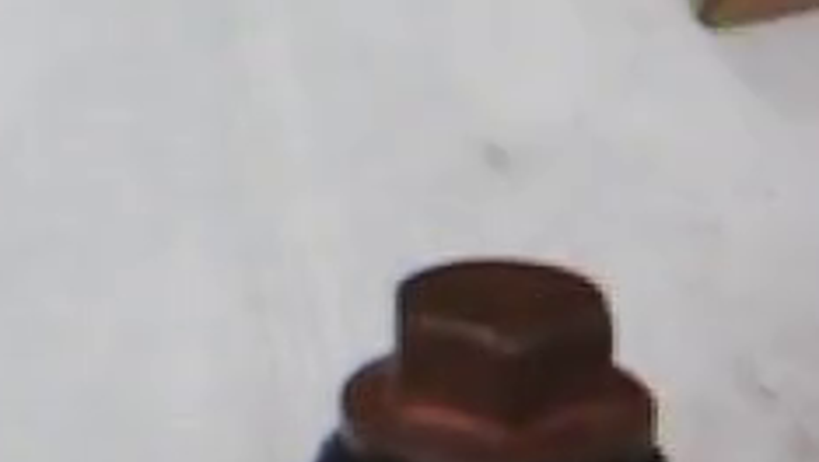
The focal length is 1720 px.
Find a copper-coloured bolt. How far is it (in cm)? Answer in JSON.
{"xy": [502, 383], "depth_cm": 10.5}
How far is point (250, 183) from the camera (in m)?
0.397
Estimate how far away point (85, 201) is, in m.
0.390
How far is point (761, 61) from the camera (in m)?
0.432
